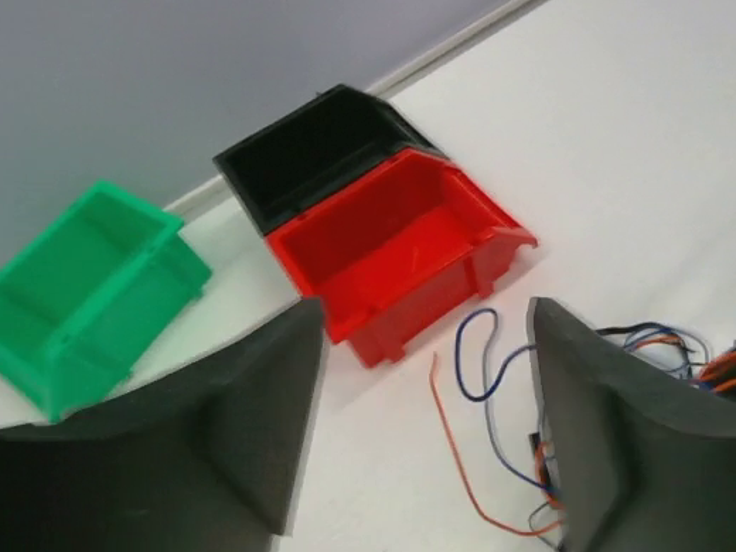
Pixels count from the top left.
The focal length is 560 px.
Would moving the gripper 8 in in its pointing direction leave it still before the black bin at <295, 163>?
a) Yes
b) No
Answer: a
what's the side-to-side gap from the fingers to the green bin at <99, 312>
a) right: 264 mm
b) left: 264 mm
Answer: b
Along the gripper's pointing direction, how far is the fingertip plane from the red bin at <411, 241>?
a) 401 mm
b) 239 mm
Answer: b
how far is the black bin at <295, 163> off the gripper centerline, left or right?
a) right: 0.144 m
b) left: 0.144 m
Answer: b
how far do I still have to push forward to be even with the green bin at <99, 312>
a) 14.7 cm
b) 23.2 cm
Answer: a
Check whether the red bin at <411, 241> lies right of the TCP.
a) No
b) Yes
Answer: a
